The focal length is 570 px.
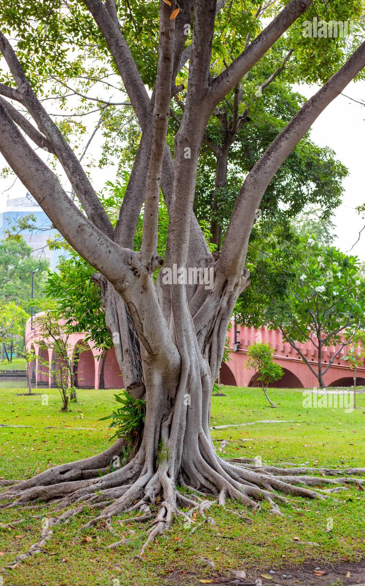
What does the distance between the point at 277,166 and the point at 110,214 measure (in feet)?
22.2

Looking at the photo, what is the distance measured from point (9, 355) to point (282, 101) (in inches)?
2024

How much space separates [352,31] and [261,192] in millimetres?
3879

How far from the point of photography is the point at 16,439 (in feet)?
31.4

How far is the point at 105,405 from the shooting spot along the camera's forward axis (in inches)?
582

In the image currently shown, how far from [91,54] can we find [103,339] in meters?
5.52

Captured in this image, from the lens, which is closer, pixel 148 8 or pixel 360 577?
pixel 360 577

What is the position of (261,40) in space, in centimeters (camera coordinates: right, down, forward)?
(72, -230, 521)

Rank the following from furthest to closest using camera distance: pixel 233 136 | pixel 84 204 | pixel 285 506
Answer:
pixel 233 136
pixel 84 204
pixel 285 506

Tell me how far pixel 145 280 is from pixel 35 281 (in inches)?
1916

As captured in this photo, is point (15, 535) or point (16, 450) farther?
point (16, 450)

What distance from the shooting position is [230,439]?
9592mm

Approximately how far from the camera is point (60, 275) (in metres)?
13.0

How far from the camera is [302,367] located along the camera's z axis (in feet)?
73.4

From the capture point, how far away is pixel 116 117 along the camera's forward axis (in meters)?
13.6

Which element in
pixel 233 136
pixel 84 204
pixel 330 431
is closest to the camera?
pixel 84 204

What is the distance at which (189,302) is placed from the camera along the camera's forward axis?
655cm

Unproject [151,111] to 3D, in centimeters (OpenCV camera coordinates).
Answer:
(-36, -214, 676)

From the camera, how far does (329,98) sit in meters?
5.57

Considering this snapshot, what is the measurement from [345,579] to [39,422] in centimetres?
885

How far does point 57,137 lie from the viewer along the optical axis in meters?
6.77

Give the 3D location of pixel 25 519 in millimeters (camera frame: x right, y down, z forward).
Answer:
(-1395, 2017, 5079)

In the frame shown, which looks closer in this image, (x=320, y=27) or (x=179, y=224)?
(x=179, y=224)
